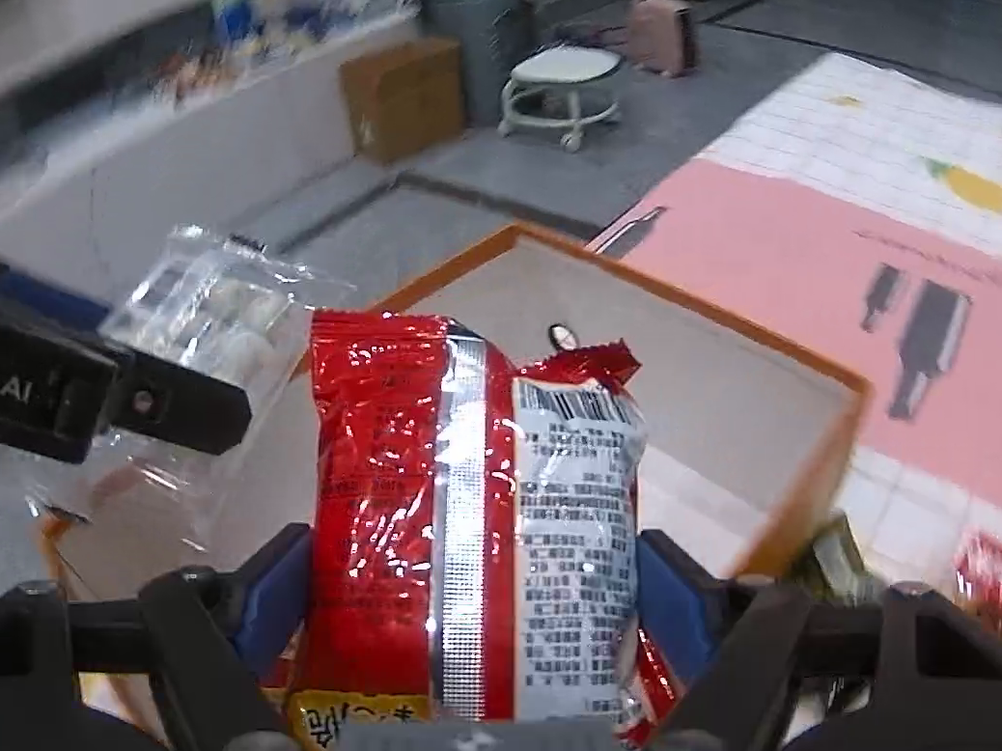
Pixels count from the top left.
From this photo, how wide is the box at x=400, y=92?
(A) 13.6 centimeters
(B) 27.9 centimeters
(B)
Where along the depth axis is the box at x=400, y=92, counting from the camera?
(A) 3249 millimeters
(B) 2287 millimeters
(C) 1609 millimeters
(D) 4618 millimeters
(C)
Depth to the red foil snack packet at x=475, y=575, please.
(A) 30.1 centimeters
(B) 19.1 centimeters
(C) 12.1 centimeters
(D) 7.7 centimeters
(C)
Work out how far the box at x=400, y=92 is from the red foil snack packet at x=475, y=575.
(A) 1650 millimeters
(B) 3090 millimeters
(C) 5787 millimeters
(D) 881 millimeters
(A)
